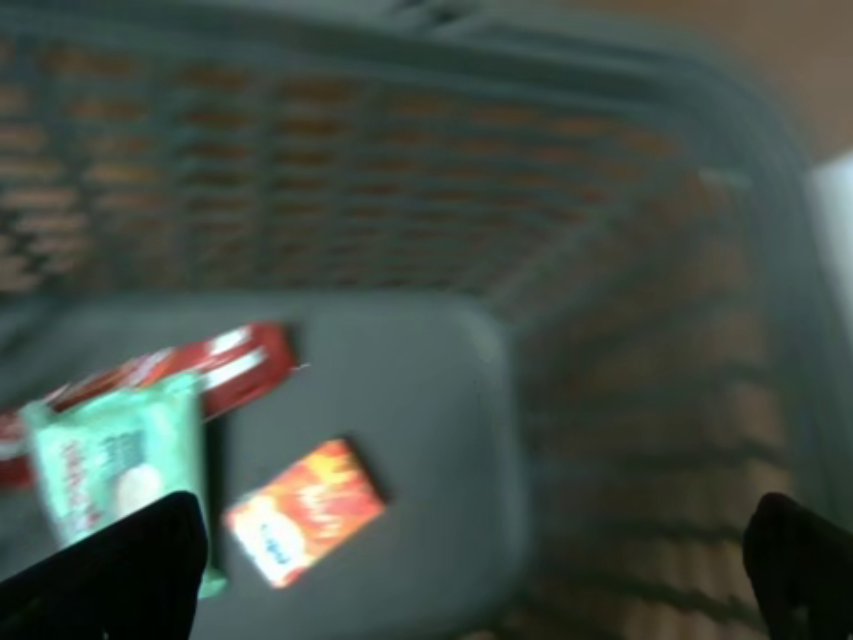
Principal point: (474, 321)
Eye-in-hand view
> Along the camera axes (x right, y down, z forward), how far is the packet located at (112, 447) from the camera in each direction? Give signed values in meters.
(-0.193, 0.067, 0.305)
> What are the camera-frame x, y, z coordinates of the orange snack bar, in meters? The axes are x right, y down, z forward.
(-0.106, 0.119, 0.353)
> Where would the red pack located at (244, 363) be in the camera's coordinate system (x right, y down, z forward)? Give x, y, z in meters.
(-0.145, 0.027, 0.363)
